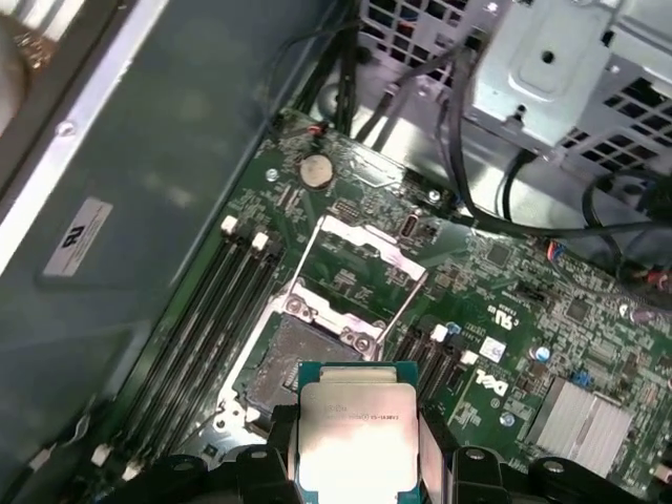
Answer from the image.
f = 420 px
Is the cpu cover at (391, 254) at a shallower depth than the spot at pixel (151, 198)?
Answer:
No.
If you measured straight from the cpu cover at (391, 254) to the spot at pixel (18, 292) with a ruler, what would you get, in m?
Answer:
0.183 metres.
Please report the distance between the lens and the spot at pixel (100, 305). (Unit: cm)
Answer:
18.3 centimetres.
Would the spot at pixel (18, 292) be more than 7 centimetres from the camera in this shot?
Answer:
Yes.
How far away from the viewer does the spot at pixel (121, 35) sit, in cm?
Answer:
10.9 centimetres.
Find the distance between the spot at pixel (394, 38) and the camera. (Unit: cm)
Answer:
25.3 centimetres.
